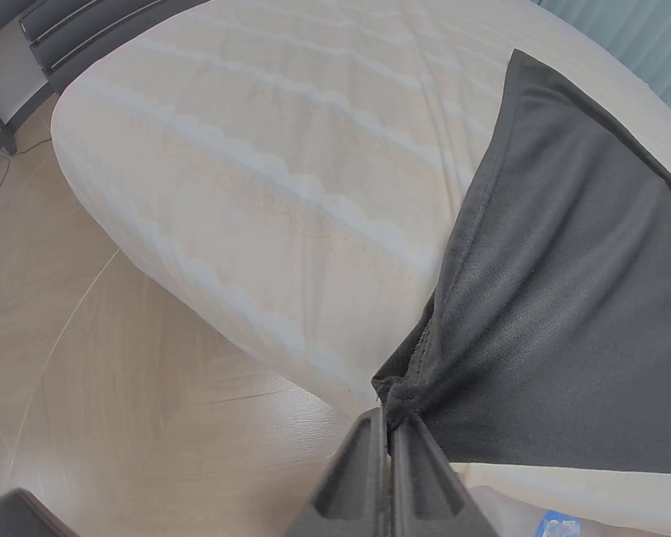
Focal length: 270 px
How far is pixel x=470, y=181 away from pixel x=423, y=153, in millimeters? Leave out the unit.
39
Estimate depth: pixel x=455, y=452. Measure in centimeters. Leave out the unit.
11.1
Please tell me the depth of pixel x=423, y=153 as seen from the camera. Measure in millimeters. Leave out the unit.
174
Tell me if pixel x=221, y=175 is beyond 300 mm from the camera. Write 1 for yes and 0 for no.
0
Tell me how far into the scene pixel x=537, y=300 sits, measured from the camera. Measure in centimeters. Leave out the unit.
12.6
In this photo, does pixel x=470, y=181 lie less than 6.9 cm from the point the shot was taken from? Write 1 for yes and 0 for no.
0
